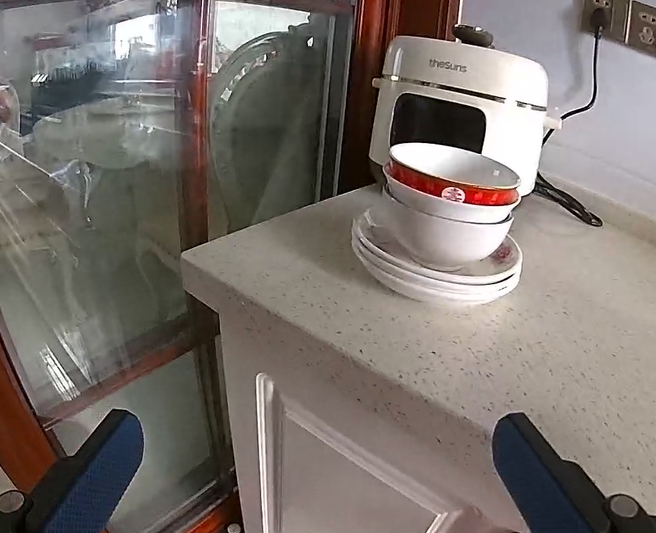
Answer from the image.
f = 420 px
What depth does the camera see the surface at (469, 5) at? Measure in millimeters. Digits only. 574
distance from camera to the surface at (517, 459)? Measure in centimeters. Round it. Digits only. 9
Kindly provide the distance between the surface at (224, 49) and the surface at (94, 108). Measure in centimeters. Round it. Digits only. 17
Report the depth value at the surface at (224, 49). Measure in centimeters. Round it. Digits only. 42
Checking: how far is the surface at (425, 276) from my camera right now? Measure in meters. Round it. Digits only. 0.28
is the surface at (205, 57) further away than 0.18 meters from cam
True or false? True.
